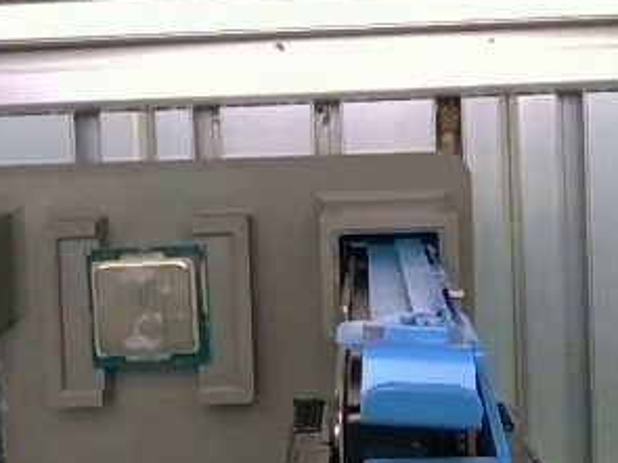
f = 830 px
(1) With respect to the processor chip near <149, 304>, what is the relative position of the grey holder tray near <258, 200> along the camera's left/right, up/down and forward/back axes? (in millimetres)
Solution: 33 right; 32 up; 11 forward
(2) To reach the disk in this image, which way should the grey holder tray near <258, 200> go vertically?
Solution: down
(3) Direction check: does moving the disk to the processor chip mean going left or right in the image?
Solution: left
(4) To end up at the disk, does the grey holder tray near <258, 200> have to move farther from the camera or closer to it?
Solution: closer
